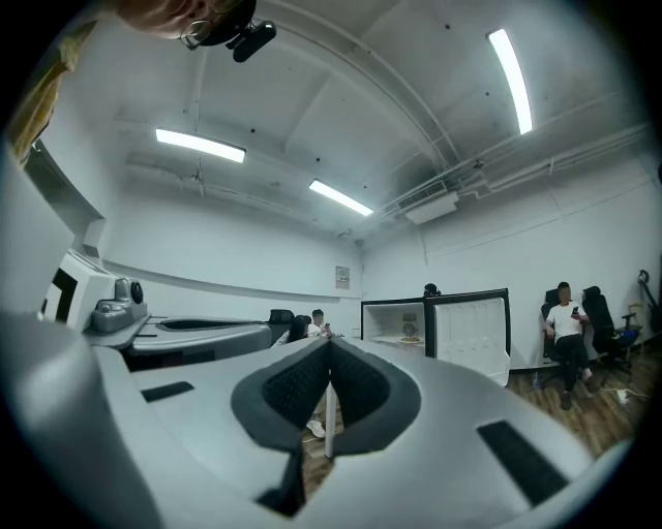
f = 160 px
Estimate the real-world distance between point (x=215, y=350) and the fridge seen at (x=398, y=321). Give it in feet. Somewhere around 3.2 feet.
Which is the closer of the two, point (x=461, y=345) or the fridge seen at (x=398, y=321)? Pretty sure it's point (x=461, y=345).
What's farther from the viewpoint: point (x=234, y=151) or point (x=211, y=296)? I'd go with point (x=211, y=296).
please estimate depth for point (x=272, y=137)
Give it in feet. Close to 5.7 feet.
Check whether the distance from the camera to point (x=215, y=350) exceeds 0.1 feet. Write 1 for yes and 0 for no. 1
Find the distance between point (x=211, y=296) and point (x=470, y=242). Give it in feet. I'd say 14.1 feet.
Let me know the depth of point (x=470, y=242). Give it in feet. About 6.8 feet.
